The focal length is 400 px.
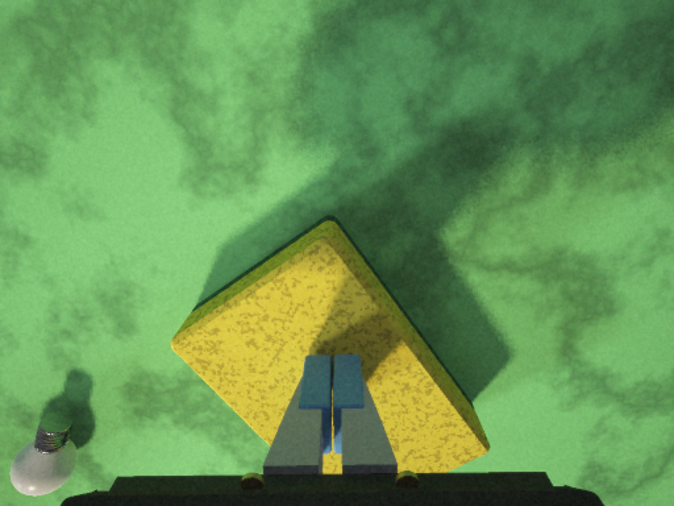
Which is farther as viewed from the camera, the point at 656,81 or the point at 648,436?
the point at 648,436

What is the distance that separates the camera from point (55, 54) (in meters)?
0.13

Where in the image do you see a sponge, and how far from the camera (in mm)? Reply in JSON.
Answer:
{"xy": [332, 320], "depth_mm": 130}

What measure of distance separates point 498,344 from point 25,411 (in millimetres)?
211

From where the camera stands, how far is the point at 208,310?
13.7 centimetres

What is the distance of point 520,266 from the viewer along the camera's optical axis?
0.15m

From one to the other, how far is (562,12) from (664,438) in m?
0.19

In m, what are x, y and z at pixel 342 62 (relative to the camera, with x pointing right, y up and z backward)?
(0.002, 0.061, -0.127)

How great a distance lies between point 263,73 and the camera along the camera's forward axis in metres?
0.13

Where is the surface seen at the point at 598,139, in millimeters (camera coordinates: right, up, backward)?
(88, 38, -134)

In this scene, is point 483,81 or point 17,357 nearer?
point 483,81

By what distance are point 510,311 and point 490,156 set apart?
63 millimetres

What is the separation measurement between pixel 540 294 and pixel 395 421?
0.243 ft

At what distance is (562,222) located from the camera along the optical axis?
145 millimetres

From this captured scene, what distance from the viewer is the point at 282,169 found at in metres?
0.14

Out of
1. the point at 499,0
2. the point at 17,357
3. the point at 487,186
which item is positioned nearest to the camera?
the point at 499,0

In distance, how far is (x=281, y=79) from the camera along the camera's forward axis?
129mm

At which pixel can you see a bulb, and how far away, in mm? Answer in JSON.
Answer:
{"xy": [46, 457], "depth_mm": 165}

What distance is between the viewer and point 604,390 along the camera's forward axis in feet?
0.56
